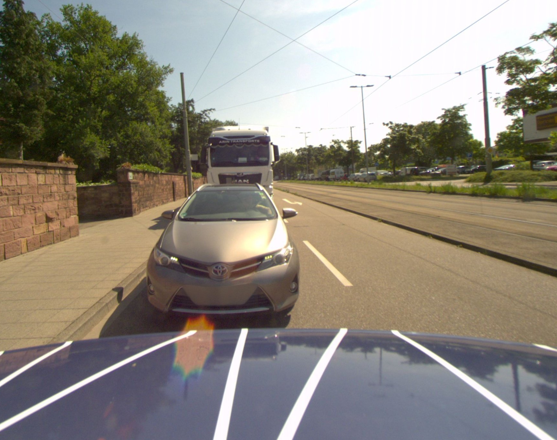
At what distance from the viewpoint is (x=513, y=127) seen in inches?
2105

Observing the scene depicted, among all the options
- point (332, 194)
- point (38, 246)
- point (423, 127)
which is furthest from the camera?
point (423, 127)

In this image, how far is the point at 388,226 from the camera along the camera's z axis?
959 cm

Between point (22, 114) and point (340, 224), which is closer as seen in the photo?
point (340, 224)

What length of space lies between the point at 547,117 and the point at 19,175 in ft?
130

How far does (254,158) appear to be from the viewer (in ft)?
38.1

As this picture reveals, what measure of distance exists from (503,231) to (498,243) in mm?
1539

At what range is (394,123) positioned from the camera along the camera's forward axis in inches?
1838

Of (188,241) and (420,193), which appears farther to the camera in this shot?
(420,193)

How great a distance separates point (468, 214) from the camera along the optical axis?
11.0 m

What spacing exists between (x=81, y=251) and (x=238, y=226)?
4.78 metres

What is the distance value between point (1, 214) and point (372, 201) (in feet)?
51.8

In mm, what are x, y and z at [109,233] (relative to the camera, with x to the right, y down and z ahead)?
(-5444, 429, 8904)

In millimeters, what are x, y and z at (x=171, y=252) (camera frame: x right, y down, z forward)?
(-1204, 358, 3202)

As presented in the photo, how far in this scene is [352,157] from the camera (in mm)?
61264

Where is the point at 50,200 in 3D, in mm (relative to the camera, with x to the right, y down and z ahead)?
(-5479, -451, 6401)

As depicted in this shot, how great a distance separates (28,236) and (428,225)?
10.3 metres

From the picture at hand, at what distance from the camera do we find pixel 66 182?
703 centimetres

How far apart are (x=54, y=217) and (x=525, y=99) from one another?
1193 inches

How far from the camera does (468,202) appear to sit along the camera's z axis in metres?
14.3

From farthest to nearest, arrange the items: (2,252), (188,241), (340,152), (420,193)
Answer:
(340,152) → (420,193) → (2,252) → (188,241)

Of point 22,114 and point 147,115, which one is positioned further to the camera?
point 147,115

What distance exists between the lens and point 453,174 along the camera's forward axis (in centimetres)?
4375
